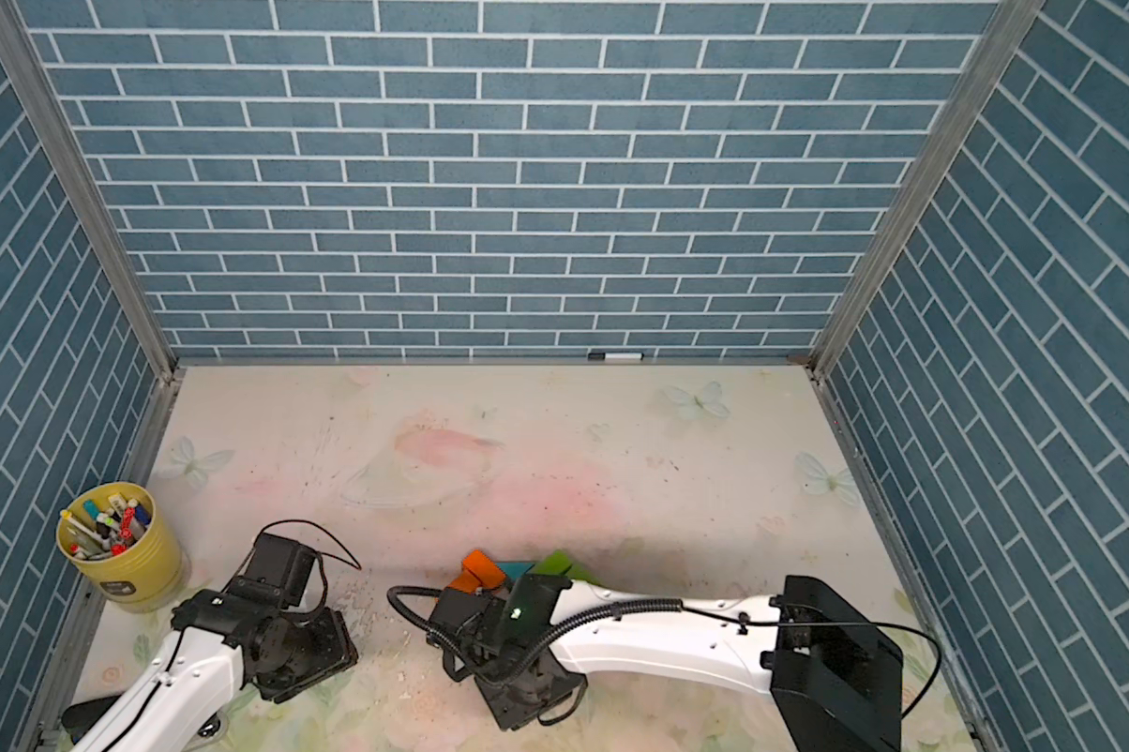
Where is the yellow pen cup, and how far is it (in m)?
(115, 535), 0.900 m
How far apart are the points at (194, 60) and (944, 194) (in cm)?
102.8
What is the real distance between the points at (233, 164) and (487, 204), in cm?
36.7
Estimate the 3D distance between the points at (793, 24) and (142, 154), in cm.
87.1
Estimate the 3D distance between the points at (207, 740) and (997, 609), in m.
0.987
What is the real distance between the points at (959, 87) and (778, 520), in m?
0.622
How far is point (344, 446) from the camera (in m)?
1.120
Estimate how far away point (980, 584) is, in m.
0.897
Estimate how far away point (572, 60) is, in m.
0.870
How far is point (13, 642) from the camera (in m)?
0.862
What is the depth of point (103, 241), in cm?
105.6
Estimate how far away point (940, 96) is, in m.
0.916
